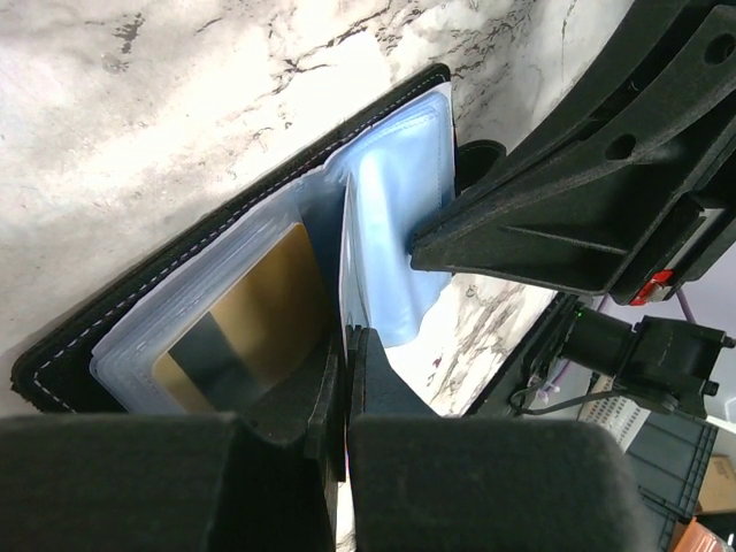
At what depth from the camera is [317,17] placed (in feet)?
0.387

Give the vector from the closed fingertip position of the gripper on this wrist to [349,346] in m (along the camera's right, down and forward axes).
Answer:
(0.000, 0.000, -0.022)

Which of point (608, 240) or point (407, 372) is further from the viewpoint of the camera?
point (407, 372)

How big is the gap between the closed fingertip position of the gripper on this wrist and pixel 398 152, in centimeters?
6.4

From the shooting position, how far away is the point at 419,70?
0.158 meters

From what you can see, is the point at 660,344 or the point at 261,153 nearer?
the point at 261,153

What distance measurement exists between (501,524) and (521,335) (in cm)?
38.8

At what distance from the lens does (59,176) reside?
8.6cm

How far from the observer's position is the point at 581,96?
0.506 ft

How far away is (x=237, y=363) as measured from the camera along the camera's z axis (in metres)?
0.117

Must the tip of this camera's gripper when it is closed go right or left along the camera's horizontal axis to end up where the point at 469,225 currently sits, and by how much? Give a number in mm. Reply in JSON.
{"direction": "right", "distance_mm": 42}

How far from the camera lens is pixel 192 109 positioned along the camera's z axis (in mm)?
101

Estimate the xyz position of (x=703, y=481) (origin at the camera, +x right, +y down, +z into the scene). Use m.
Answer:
(1.726, 1.039, 2.321)

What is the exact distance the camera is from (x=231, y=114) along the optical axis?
0.109 m

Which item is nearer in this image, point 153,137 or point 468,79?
point 153,137

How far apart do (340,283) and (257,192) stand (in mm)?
34

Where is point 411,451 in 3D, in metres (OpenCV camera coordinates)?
(0.003, 0.012, 0.032)

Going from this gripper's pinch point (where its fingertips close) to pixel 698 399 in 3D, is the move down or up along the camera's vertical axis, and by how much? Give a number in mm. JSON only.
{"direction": "down", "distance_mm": 85}

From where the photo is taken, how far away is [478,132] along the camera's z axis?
20.7 centimetres

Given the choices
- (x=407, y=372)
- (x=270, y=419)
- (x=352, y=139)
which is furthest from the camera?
(x=407, y=372)

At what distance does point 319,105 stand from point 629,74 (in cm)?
9.9

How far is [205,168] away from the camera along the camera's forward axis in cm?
10.9

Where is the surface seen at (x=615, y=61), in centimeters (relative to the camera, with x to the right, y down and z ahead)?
(8.0, -7.3, 14.7)

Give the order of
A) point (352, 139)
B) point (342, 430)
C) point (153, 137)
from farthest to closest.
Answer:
point (352, 139)
point (342, 430)
point (153, 137)

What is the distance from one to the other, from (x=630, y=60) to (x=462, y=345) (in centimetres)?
18.7

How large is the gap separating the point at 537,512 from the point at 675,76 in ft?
0.477

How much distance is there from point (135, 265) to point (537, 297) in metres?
0.351
